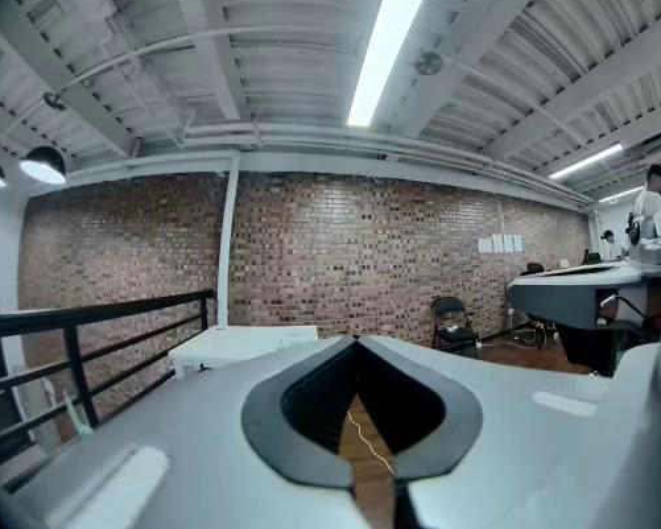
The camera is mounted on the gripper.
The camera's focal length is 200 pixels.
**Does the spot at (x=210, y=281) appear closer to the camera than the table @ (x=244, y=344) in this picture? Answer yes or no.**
No

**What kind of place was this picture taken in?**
An indoor workspace

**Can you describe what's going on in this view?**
A dark gripper sits in the foreground of a wide-angle view of a room with a brick wall and a white beamed ceiling. There is a black railing and a white table on the left, and a folding chair stands by the wall. On the right, people are near some white equipment.

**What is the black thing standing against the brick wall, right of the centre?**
It is a black folding chair.

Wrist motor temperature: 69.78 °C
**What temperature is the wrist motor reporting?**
69.78 °C

